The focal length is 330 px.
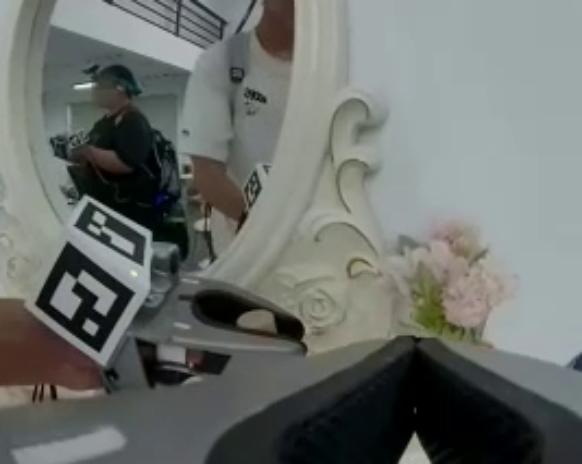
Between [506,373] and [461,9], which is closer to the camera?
[506,373]

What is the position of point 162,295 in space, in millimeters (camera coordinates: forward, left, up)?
(249, 93, -45)

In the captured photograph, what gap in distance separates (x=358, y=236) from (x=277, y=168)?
0.360 ft

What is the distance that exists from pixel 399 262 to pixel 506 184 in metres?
0.152

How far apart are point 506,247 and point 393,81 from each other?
0.224m

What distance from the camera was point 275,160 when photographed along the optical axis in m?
0.346

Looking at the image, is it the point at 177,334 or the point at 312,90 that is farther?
the point at 312,90

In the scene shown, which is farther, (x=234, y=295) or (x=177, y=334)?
(x=234, y=295)

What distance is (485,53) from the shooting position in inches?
10.49

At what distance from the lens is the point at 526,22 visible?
0.804 feet

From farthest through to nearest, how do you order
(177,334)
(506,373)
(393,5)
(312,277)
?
(312,277) → (393,5) → (177,334) → (506,373)

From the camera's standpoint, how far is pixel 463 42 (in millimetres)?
269

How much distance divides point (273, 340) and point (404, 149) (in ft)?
0.706

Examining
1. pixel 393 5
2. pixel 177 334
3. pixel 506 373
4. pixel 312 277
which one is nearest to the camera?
pixel 506 373

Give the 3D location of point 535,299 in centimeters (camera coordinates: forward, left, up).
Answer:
(32.3, -28.4, -9.3)

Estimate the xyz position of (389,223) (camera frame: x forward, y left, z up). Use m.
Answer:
(0.336, -0.101, 0.008)

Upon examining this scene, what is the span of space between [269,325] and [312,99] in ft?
0.706

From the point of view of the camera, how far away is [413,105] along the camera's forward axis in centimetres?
29.8

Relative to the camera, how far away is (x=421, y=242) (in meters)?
0.316

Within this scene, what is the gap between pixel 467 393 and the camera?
0.075 meters

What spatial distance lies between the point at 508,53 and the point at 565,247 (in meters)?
0.242

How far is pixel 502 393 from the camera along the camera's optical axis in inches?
2.58

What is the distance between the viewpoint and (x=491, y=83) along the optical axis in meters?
0.273
